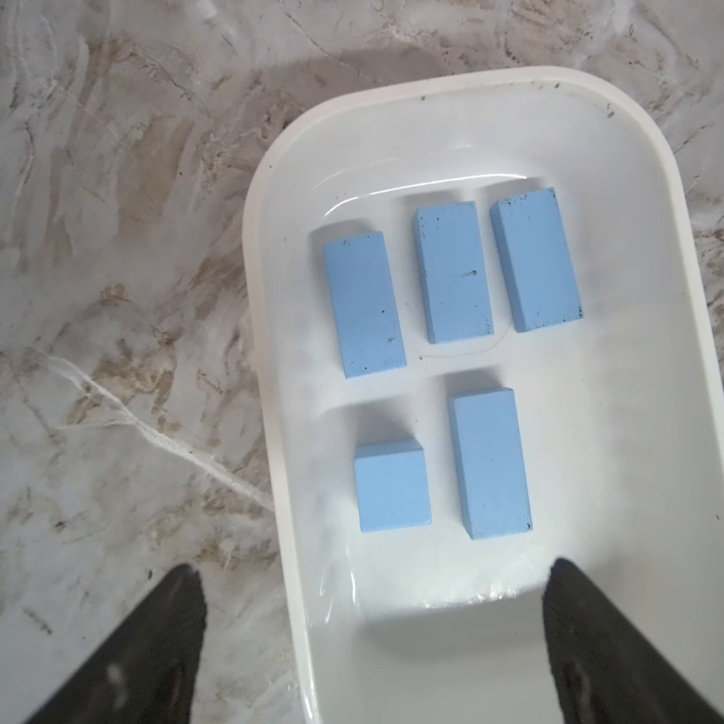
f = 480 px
<question>Must the jaws be moved left so they line up with the white tray at pixel (x=696, y=388)? (Y/N)</question>
<answer>N</answer>
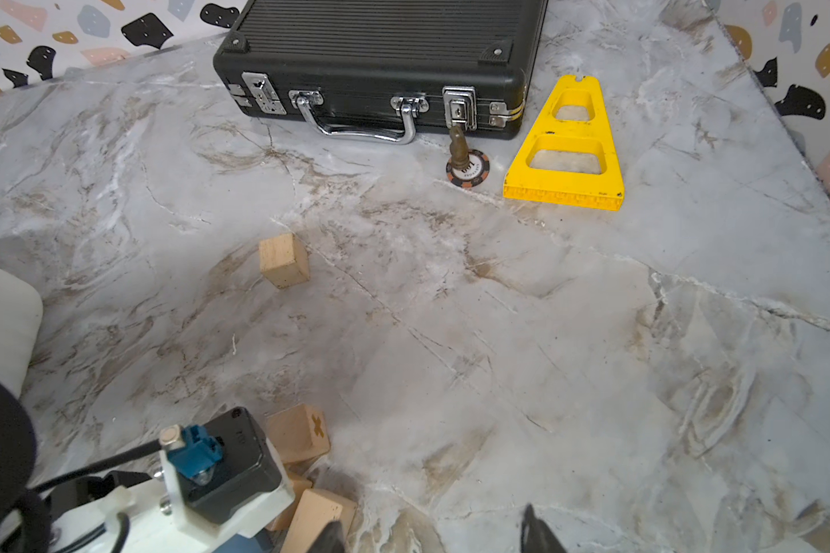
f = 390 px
<question>Must the jaws be moved left so they line up with the yellow triangle at pixel (x=565, y=154)? (Y/N)</question>
<answer>N</answer>
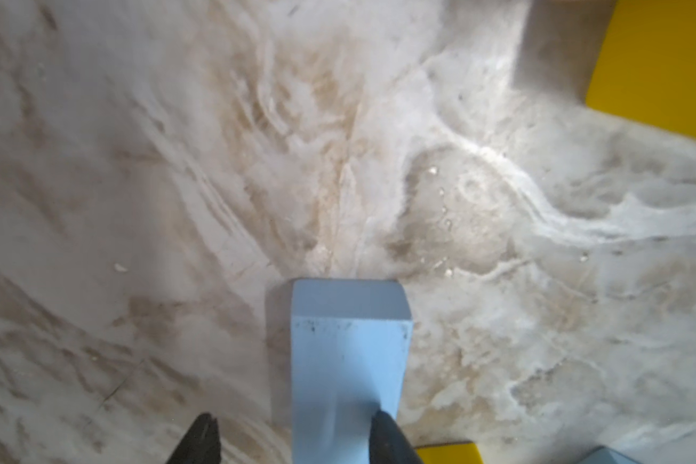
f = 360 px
<question>Must the jaws be moved left so they line up with the blue block at pixel (x=344, y=372)? (Y/N)</question>
<answer>N</answer>
